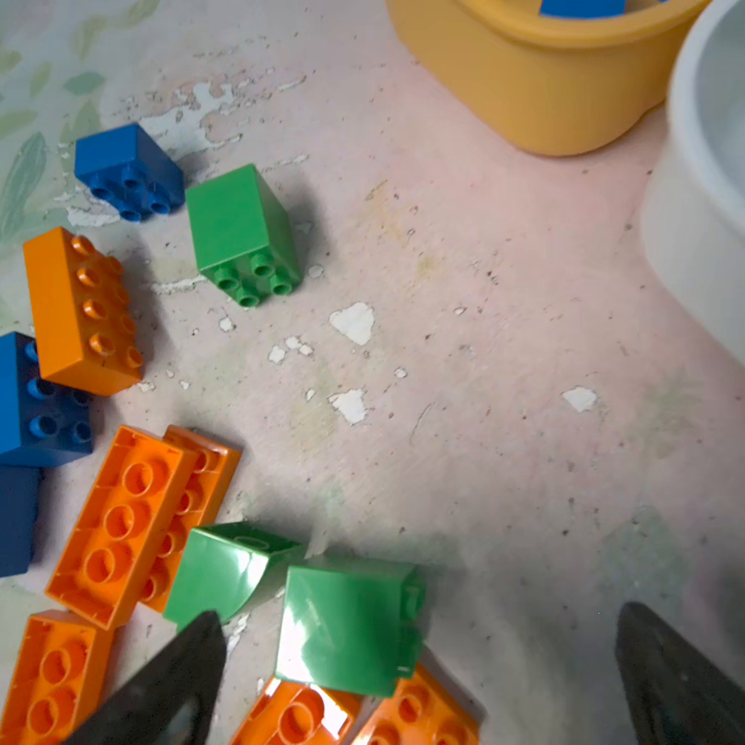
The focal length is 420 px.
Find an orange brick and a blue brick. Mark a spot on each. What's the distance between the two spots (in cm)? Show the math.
Orange brick: pixel (85, 329), depth ≈ 17.5 cm
Blue brick: pixel (35, 425), depth ≈ 16.8 cm
Difference across the image ≈ 4.0 cm
Depth difference = 17.5 - 16.8 = 0.7 cm
Total distance = √(difference across the image² + depth difference²) = √(4.0² + 0.7²) = 4.1 cm
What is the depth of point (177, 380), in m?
0.196
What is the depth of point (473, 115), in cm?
20.3
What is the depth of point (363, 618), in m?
0.133
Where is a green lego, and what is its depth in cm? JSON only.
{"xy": [242, 234], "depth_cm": 17.0}
